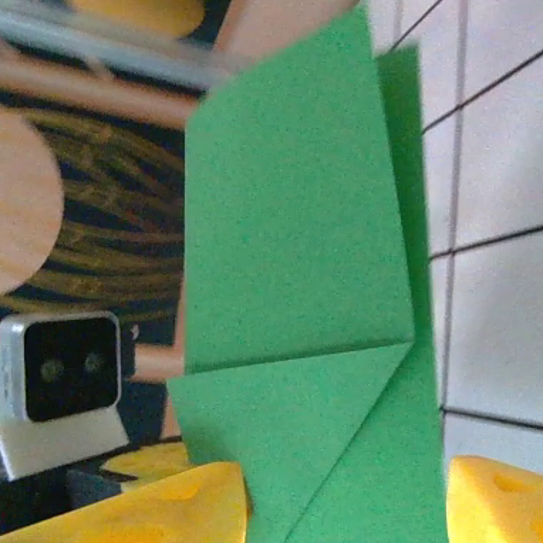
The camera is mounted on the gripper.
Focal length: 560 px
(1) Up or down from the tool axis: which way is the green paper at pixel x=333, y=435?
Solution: Down
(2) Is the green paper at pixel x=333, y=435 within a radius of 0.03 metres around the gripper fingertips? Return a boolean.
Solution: False
